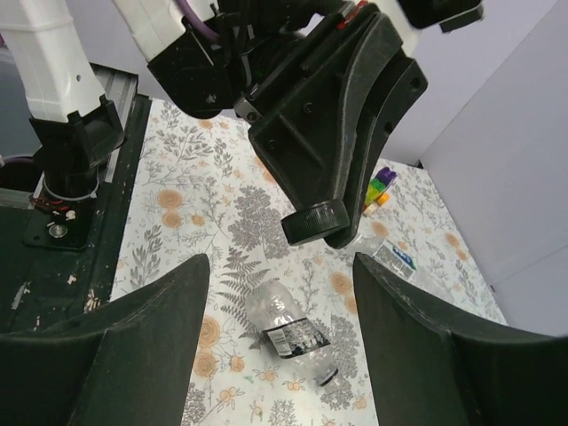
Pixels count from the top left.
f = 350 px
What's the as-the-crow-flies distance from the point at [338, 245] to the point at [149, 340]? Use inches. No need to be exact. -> 4 inches
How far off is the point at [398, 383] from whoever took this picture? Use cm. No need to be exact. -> 9 centimetres
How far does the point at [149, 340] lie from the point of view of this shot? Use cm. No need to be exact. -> 8 centimetres
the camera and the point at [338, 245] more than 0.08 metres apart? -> yep
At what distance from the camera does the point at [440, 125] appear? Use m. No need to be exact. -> 0.90 metres
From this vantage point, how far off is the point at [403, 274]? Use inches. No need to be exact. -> 22 inches
